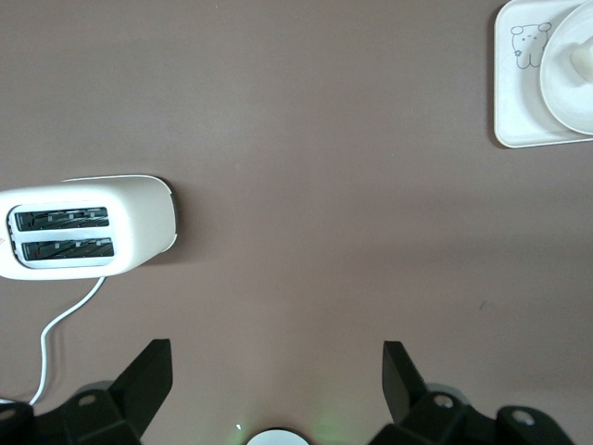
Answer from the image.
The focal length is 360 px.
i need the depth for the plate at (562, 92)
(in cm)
56.2 centimeters.
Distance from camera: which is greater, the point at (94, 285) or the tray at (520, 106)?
The point at (94, 285).
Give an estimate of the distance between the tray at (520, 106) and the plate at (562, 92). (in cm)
6.6 centimeters.
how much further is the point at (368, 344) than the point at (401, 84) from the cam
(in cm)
8.9 centimeters.
